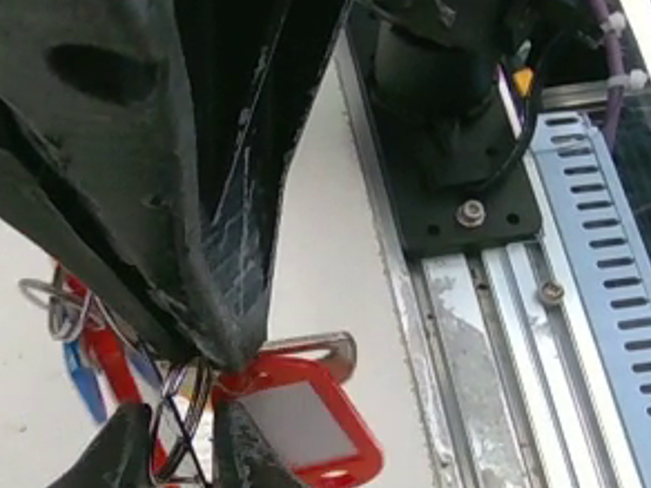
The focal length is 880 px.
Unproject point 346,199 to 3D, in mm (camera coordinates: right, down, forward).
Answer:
(9, -22, 461)

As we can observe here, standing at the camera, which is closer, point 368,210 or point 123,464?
point 123,464

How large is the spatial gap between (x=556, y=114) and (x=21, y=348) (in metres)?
0.307

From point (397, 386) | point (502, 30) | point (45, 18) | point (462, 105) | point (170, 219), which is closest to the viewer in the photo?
point (45, 18)

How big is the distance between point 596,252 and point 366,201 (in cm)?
11.5

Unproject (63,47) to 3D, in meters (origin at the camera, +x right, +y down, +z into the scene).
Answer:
(-0.019, -0.014, 0.062)

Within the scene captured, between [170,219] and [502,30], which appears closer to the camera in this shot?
[170,219]

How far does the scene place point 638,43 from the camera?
1.710 ft

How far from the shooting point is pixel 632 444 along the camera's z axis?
412mm

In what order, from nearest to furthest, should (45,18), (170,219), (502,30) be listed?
(45,18) < (170,219) < (502,30)

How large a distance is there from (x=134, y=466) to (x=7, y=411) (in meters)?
0.318

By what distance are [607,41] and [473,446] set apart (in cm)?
24.4

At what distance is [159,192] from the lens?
0.085m

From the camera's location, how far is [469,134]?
18.56 inches

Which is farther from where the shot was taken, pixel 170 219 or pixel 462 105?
pixel 462 105

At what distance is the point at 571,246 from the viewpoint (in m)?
0.458

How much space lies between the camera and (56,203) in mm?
90

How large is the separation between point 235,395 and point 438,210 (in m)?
0.322

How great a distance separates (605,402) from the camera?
0.421 m

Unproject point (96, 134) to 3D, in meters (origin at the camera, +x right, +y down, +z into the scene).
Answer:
(-0.020, -0.010, 0.075)

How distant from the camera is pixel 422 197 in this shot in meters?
0.458

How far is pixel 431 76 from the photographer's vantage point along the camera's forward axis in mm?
434
